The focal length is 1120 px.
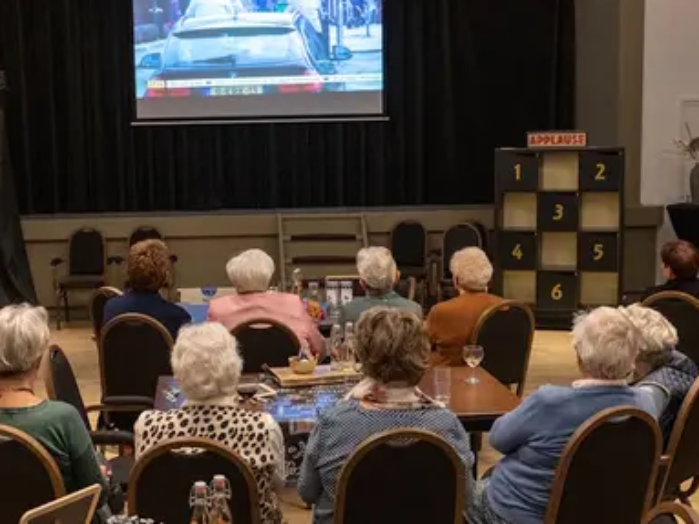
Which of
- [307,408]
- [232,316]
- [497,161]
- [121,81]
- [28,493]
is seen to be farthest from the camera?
[121,81]

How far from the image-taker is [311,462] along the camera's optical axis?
10.7 ft

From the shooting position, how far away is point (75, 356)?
8.81 meters

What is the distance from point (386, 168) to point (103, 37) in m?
3.38

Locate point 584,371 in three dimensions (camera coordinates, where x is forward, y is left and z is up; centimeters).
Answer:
(348, -72, -34)

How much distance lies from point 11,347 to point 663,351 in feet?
7.70

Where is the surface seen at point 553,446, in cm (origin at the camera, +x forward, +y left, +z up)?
(333, -60, -54)

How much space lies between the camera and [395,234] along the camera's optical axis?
10.7 meters

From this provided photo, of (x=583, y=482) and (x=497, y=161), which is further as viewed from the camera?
(x=497, y=161)

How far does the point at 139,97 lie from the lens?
11393mm

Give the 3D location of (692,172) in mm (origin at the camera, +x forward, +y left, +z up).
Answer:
(10231, -3045, 794)

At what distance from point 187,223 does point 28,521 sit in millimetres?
8590

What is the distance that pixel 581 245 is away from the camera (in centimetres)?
992

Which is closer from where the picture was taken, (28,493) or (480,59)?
(28,493)

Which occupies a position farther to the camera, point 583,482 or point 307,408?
point 307,408

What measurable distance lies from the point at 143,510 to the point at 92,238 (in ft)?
25.4

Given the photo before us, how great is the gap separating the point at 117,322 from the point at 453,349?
1614mm

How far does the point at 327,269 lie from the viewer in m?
11.0

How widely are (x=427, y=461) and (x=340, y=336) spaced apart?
175 centimetres

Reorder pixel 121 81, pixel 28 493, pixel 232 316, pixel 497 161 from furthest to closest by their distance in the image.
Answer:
pixel 121 81
pixel 497 161
pixel 232 316
pixel 28 493

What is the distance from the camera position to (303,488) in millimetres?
3292

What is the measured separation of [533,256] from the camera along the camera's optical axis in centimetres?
1000

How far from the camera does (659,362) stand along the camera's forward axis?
4246mm
